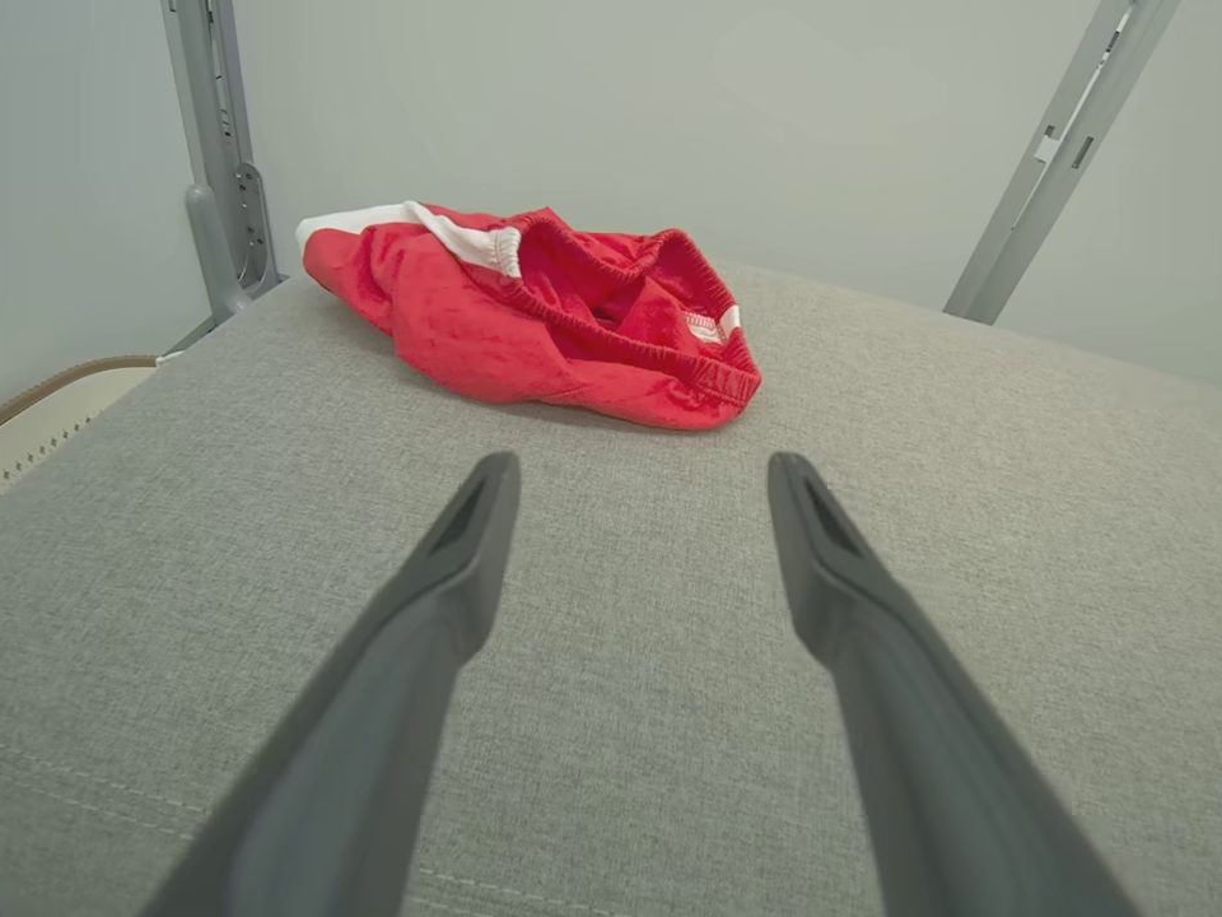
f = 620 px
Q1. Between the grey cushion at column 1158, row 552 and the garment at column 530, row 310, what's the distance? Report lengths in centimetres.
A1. The real-world distance between the grey cushion at column 1158, row 552 and the garment at column 530, row 310 is approximately 33.7cm.

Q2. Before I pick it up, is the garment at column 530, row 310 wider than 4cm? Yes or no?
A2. yes

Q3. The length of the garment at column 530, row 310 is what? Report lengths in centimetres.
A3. Judging from the image, the garment at column 530, row 310 is about 24.1cm long.

